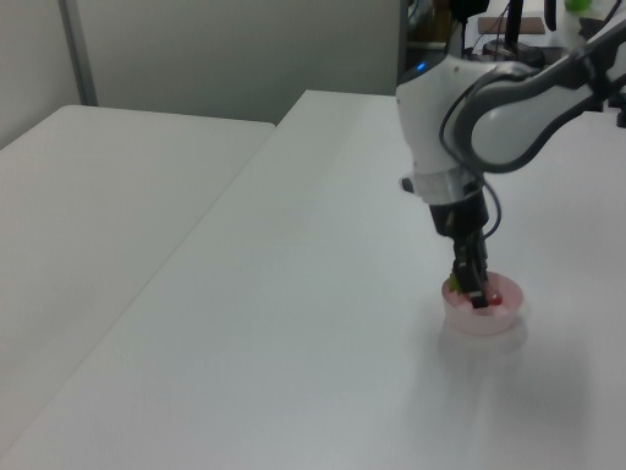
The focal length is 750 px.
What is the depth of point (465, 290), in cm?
104.7
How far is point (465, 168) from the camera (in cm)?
97.2
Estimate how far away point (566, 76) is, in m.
0.809
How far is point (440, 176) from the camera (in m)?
0.978
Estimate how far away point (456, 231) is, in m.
1.019
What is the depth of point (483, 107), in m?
0.844
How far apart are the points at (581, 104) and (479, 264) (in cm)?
28.6
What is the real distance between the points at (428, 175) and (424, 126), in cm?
6.9
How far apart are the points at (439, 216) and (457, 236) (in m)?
0.038
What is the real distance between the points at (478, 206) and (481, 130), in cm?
17.9
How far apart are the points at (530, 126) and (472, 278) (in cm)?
25.2
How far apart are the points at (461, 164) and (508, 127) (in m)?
0.135
